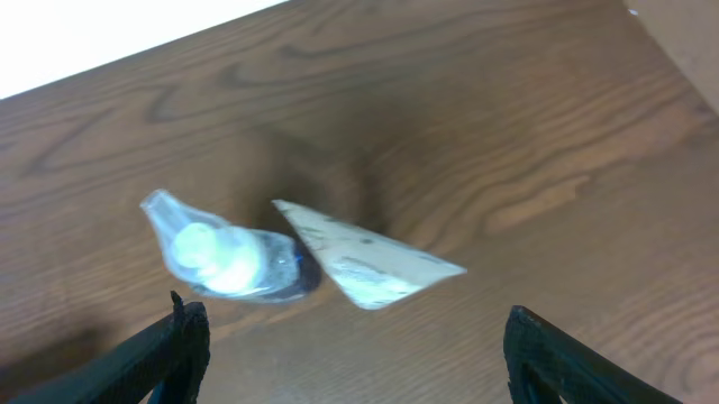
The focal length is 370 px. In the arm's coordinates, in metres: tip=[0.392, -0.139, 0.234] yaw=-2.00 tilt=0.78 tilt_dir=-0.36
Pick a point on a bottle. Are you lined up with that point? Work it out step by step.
Bottle: at (238, 263)
Spot straight below the gripper: (373, 332)
Gap right in the picture: about -0.073 m
Gap up in the picture: about 0.036 m
Picture right, in the arm's axes = (cos(yaw), sin(yaw)) = (cos(-2.00), sin(-2.00)) = (-0.416, -0.909)
Picture up, in the arm's axes = (-sin(yaw), cos(yaw)) = (0.909, -0.416)
Move = gap right * picture right + gap up * picture up = -0.073 * (-0.416, -0.909) + 0.036 * (0.909, -0.416) = (0.063, 0.051) m
Target = tip + move = (0.392, -0.139) + (0.063, 0.051) = (0.455, -0.088) m
Length of the move = sqrt(0.063^2 + 0.051^2) = 0.081 m
Lined up (within 0.02 m)? 0.081 >= 0.02, so no
